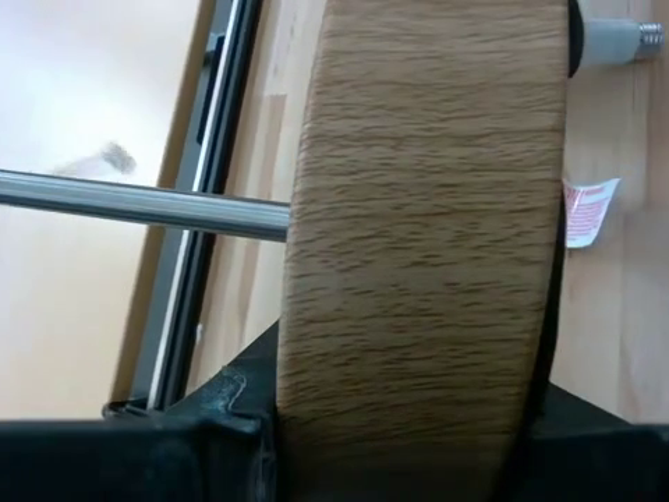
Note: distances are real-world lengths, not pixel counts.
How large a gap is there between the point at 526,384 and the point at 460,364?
10 mm

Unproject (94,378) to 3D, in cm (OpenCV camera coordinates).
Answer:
(-26.3, 13.9, 48.3)

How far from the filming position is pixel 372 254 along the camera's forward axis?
6.6cm

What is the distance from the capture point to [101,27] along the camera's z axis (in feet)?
1.99

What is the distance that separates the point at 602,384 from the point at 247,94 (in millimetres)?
437

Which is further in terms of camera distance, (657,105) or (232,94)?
(232,94)

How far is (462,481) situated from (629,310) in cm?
33.0

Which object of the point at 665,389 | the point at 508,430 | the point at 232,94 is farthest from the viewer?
the point at 232,94

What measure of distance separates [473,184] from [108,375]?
51.0cm

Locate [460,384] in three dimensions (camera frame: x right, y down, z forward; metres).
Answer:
(0.018, 0.019, 0.065)

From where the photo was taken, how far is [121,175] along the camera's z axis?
20.86 inches

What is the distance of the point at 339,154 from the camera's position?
68mm

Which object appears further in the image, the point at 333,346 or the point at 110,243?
the point at 110,243

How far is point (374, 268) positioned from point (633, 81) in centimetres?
40.5

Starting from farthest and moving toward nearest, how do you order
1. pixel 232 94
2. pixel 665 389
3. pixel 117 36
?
pixel 117 36, pixel 232 94, pixel 665 389

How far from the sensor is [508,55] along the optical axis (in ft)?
0.23

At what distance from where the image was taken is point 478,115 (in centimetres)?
6.7

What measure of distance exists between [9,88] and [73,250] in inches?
12.51

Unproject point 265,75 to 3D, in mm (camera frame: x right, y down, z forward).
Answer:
(-77, -194, 501)

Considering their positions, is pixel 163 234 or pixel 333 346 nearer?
pixel 333 346

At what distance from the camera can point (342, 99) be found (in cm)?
6.9

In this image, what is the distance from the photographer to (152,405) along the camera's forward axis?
1.476 feet

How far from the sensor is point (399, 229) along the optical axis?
0.217ft
